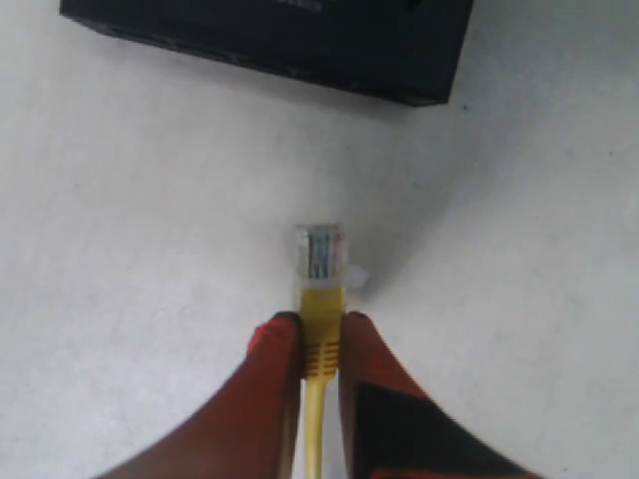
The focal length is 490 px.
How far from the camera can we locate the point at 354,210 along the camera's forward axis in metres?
0.134

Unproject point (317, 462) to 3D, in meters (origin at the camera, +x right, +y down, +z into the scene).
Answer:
(0.000, 0.065, 0.131)

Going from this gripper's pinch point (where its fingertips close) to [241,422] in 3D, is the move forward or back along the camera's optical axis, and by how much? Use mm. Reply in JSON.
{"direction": "back", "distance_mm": 48}

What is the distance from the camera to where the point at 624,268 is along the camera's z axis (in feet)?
0.469

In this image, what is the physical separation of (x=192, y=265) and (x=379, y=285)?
0.052 m

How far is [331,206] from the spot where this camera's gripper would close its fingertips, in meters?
0.038

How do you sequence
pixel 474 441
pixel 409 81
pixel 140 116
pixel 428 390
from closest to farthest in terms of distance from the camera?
pixel 474 441, pixel 409 81, pixel 140 116, pixel 428 390

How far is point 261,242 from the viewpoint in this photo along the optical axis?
134mm

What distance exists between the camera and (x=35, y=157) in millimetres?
125

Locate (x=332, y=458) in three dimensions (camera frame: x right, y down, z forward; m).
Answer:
(0.005, 0.072, 0.147)

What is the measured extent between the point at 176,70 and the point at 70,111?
2.8 centimetres

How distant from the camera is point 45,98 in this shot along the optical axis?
12.3 centimetres

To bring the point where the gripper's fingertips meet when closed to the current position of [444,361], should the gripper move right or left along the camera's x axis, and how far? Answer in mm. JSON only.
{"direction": "right", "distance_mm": 35}

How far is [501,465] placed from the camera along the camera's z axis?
0.063 metres

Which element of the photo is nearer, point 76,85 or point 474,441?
point 474,441

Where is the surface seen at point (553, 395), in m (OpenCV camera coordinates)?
(0.071, 0.054, 0.149)

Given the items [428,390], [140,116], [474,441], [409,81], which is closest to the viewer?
[474,441]

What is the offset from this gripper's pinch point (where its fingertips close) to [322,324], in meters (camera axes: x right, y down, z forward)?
(0.000, -0.006, -0.003)

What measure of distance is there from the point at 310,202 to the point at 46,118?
2.73 inches

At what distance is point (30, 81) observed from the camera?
122 millimetres

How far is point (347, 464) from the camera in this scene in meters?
0.101

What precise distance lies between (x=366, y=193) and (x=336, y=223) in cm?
1.2

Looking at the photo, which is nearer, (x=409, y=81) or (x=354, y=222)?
(x=409, y=81)

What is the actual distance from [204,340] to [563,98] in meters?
0.118

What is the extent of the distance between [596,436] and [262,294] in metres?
0.113

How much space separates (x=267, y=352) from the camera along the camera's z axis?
93 mm
